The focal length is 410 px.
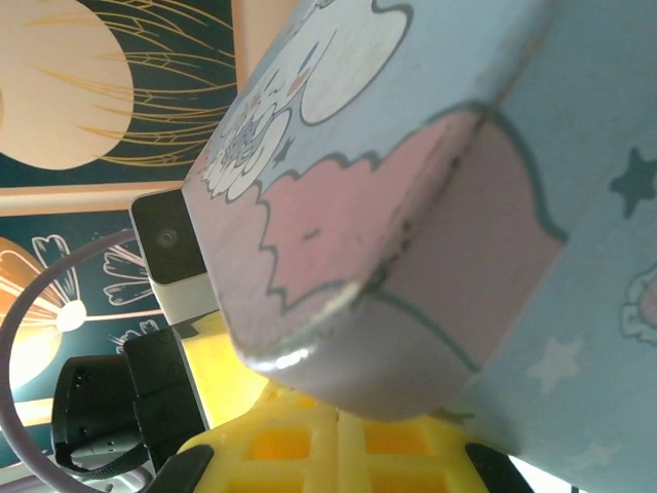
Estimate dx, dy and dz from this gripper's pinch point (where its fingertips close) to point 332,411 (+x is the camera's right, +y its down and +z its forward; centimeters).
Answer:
(-0.1, -0.5, -2.0)

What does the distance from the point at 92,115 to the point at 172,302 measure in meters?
0.577

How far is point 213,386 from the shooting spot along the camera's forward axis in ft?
0.399

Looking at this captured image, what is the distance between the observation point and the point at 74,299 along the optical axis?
2.158 ft

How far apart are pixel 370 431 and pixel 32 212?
735mm

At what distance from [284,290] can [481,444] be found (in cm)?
3.9

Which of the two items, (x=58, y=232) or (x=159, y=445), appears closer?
(x=159, y=445)

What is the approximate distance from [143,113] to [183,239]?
1.814 feet

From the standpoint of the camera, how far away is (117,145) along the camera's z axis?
63.9 centimetres

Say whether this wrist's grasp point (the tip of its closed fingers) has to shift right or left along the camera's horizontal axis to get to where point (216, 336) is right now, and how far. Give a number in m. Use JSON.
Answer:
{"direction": "left", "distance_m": 0.036}

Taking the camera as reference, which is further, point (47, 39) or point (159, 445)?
point (47, 39)

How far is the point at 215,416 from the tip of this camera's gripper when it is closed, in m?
0.048

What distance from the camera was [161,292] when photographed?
0.185 metres

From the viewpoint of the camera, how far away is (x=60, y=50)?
603mm

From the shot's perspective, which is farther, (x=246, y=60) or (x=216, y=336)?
(x=246, y=60)

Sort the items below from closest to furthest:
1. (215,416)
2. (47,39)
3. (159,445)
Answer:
(215,416) → (159,445) → (47,39)

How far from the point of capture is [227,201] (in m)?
0.099

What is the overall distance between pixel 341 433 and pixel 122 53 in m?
0.724

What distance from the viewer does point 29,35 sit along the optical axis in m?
0.591

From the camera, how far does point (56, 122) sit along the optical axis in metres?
0.616

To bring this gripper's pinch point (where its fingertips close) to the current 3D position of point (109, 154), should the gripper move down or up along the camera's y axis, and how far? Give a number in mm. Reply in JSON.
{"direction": "up", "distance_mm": 187}

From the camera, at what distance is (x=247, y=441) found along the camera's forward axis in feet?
0.222

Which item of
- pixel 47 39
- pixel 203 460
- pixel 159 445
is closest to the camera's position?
pixel 203 460

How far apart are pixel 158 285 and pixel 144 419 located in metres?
0.056

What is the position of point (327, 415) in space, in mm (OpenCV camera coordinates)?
(0, 29, 72)

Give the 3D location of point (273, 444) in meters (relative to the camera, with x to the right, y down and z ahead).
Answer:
(-0.010, 0.034, 0.071)

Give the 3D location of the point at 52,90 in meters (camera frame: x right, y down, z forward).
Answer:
(-0.418, -0.242, 0.609)
